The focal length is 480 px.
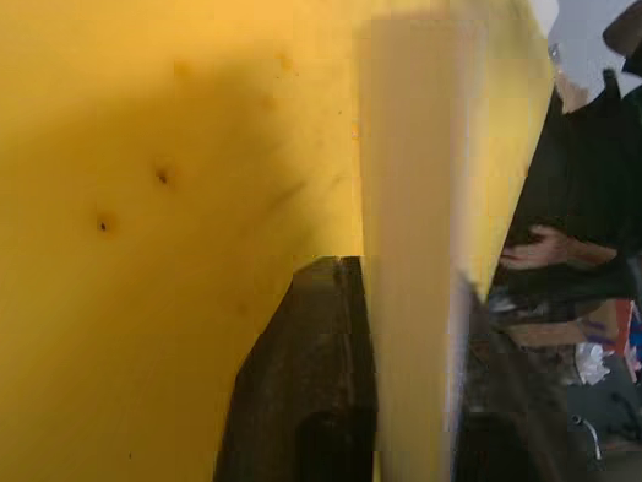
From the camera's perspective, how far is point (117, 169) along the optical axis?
0.276 ft

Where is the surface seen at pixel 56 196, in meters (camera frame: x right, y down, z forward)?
(-0.041, -0.007, 0.076)

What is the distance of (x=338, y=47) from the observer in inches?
5.67

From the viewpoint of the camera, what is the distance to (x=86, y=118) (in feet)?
0.267

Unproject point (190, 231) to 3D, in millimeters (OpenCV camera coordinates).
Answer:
(-25, -2, 93)

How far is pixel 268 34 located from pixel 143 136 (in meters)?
0.049

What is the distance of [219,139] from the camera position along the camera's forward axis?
0.336 ft

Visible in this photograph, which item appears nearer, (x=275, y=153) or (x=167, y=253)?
(x=167, y=253)

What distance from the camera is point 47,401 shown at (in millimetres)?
69

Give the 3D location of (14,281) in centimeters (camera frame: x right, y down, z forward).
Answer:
(-4.4, 0.6, 6.9)

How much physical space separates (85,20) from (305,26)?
65mm

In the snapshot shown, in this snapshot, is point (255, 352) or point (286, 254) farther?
point (286, 254)

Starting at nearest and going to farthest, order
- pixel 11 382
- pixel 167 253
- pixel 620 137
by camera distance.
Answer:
1. pixel 11 382
2. pixel 167 253
3. pixel 620 137

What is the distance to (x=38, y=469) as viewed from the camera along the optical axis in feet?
0.222

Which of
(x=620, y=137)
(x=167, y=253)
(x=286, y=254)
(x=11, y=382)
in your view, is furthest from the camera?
(x=620, y=137)

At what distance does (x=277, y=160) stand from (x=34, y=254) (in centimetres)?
5.7

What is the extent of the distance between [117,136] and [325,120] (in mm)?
61

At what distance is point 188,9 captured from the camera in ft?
0.334

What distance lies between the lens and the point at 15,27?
7.5cm

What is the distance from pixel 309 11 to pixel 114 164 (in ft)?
0.263

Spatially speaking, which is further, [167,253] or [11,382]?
[167,253]

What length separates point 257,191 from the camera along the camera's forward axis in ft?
0.354

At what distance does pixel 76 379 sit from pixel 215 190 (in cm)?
4.3
